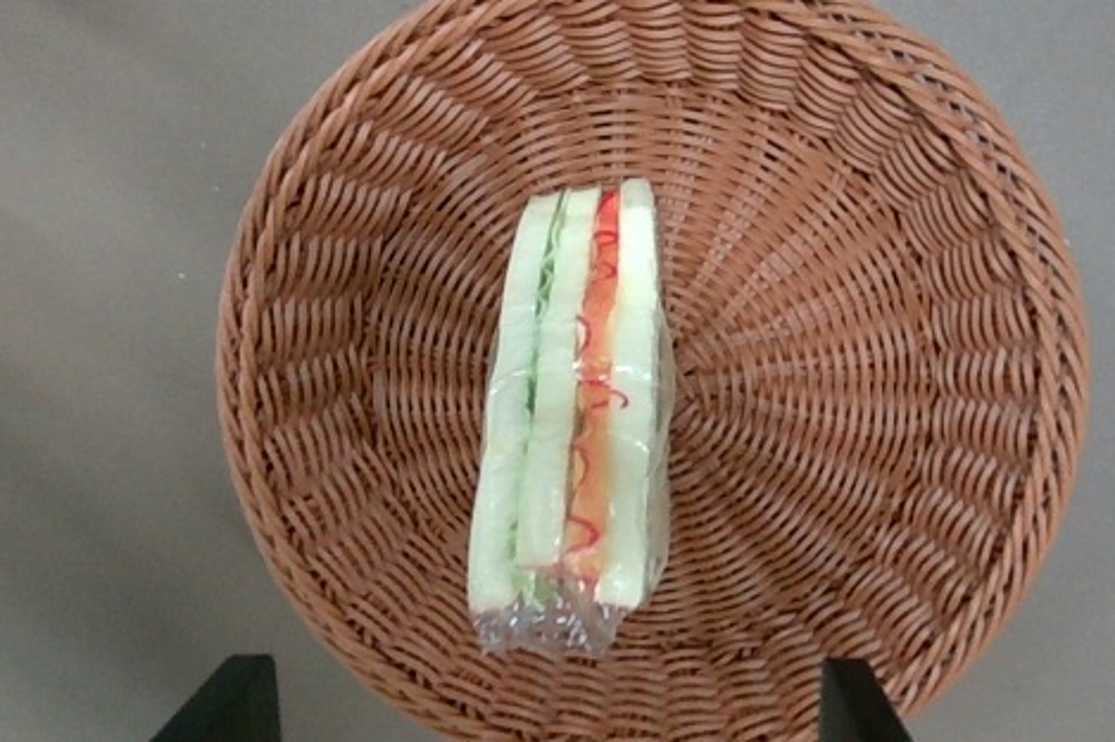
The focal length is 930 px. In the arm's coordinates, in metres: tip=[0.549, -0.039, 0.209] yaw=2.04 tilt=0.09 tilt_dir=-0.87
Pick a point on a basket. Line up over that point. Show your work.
Basket: pixel (873, 305)
Where the gripper would land: (607, 503)
Gap right in the image ≈ 0.088 m
Gap up in the image ≈ 0.044 m
Image right, in the arm's axes = (cos(yaw), sin(yaw)) = (cos(2.04), sin(2.04)) = (-0.452, 0.892)
Image up, in the arm's axes = (-sin(yaw), cos(yaw)) = (-0.892, -0.452)
Move = gap right · image right + gap up · image up = 0.088 · (-0.452, 0.892) + 0.044 · (-0.892, -0.452) = (-0.079, 0.059) m
Goal = tip + move = (0.549, -0.039) + (-0.079, 0.059) = (0.470, 0.020) m
Distance to move = √((-0.079)² + 0.059²) = 0.099 m
Already lined up (within 0.02 m)? 0.099 ≥ 0.02, so no
